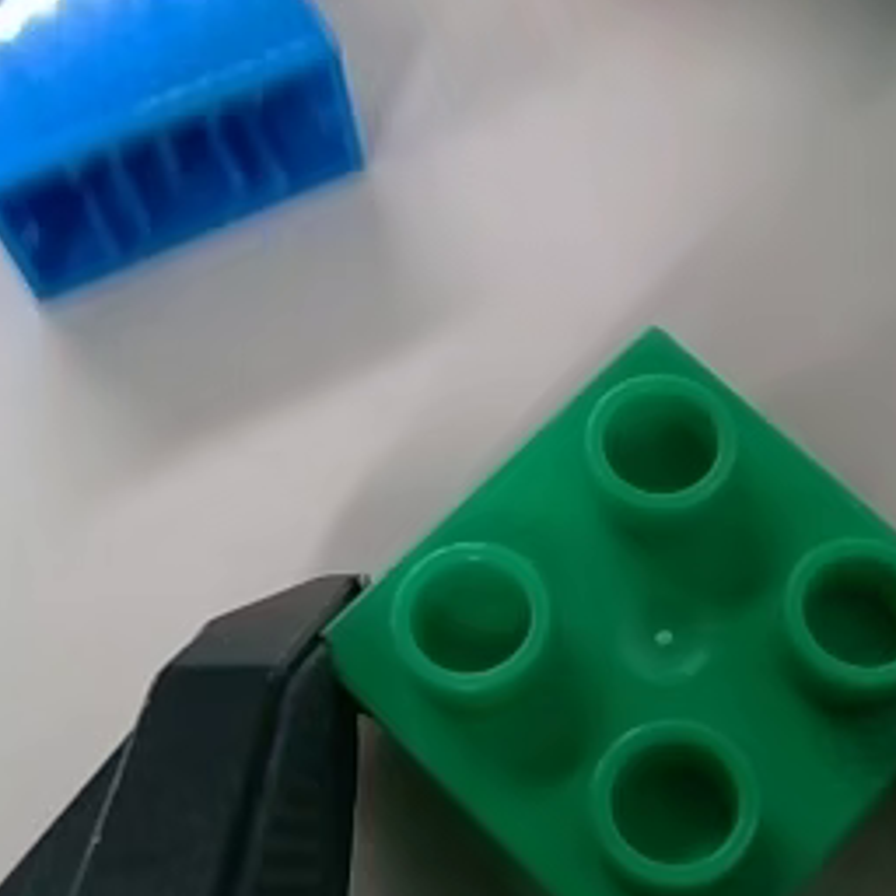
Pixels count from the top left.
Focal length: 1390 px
What's the actual width across the block located at column 663, row 656?
Maybe 32 mm.
Give the depth of the block located at column 663, row 656 relative to the camera.
Its depth is about 85 mm.
